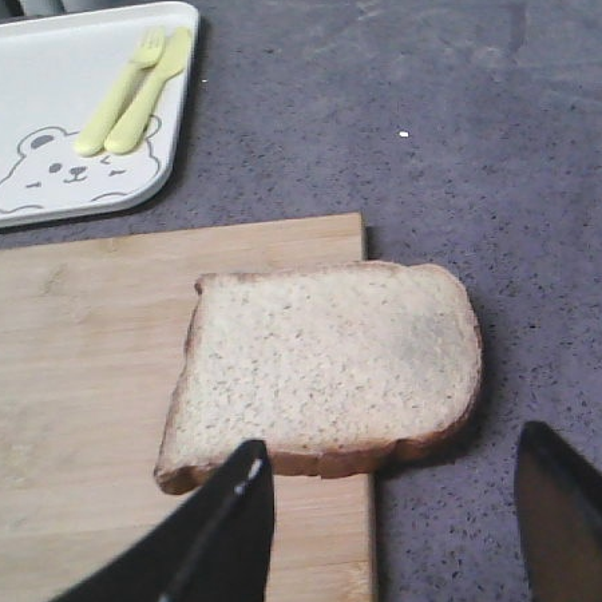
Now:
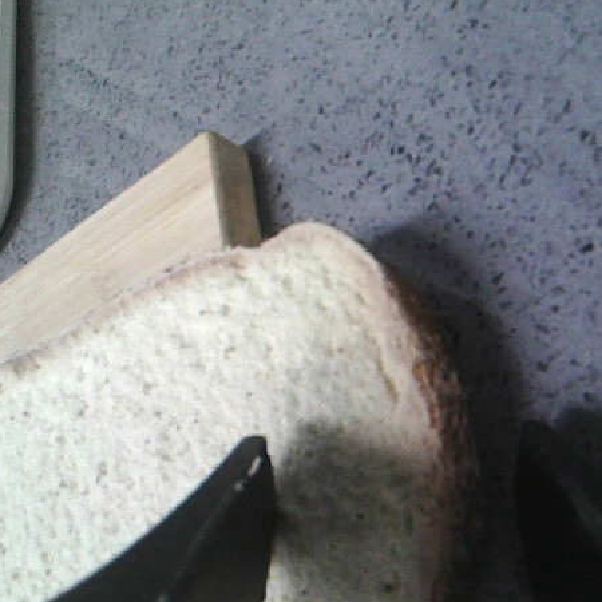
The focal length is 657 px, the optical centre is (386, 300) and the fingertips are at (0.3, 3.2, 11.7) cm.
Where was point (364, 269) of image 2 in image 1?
[458, 289]
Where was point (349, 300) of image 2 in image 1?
[448, 298]
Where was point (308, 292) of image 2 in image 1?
[428, 290]
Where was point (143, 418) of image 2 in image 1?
[330, 316]
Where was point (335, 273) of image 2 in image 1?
[443, 287]
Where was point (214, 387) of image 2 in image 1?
[374, 313]
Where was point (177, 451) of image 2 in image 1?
[349, 333]
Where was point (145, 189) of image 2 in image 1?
[307, 223]
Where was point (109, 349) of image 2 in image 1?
[311, 284]
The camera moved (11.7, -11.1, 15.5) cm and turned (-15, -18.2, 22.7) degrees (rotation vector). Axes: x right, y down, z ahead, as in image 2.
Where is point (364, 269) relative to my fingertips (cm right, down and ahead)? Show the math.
Same point in image 1: (458, 289)
Lens distortion: small
Without the rotation = (458, 289) rotated by (15, 18.2, -22.7) degrees = (640, 30)
Shift in x = 640 - 364 = 276 px
Pixels from centre = 640 - 386 = 254 px
Depth = (focal length * move right - pixels from centre * move ahead) / shift = (657 * 11.7 - 254 * 15.5) / 276 = (7686.9 - 3937) / 276 = 3749.9 / 276 = 13.6 cm
Right of the camera = (x - centre x) * depth / focal length = (364 - 386) * 13.6 / 657 = -0.5 cm
Down from the camera = (y - centre y) * depth / focal length = (269 - 300) * 13.6 / 657 = -0.6 cm
From the fingertips = (right, down, depth) - fingertips = (-0.5, -0.6, 13.6) - (0.3, 3.2, 11.7) = (-0.8, -3.8, 1.9) cm
Between the fingers? no
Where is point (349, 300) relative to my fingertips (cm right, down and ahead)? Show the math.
Same point in image 1: (448, 298)
Lens distortion: small
Without the rotation = (448, 298) rotated by (15, 18.2, -22.7) degrees = (632, 45)
Shift in x = 632 - 349 = 283 px
Pixels from centre = 632 - 386 = 246 px
Depth = (focal length * move right - pixels from centre * move ahead) / shift = (657 * 11.7 - 246 * 15.5) / 283 = (7686.9 - 3813) / 283 = 3873.9 / 283 = 13.7 cm
Right of the camera = (x - centre x) * depth / focal length = (349 - 386) * 13.7 / 657 = -0.8 cm
Down from the camera = (y - centre y) * depth / focal length = (300 - 300) * 13.7 / 657 = 0.0 cm
From the fingertips = (right, down, depth) - fingertips = (-0.8, 0.0, 13.7) - (0.3, 3.2, 11.7) = (-1.1, -3.2, 2.0) cm
Between the fingers? no
